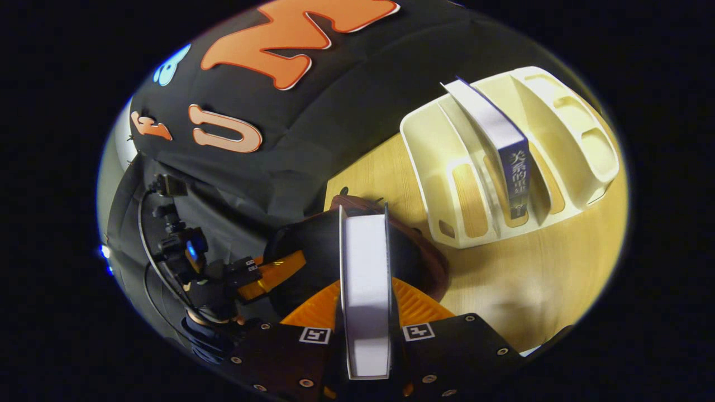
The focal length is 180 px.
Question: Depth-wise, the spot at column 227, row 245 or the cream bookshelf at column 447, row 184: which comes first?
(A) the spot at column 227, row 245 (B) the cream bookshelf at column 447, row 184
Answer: B

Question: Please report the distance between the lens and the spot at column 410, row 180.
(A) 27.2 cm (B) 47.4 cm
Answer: B

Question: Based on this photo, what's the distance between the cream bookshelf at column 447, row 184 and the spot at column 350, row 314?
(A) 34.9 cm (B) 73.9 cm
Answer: A

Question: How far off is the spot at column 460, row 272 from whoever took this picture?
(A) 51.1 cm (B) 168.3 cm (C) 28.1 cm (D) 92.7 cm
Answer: C

